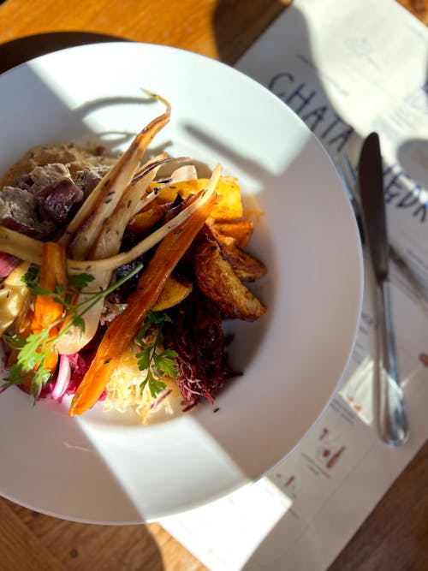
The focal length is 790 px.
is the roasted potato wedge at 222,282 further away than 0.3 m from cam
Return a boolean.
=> true
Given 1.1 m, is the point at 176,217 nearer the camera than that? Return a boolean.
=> true
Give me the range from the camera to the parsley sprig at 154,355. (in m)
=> approx. 0.49 m
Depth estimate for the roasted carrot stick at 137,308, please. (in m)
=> approx. 0.48 m
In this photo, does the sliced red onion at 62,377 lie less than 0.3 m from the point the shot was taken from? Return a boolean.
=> false
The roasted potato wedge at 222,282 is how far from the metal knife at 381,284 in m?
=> approx. 0.13 m
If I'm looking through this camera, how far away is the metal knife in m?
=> approx. 0.55 m
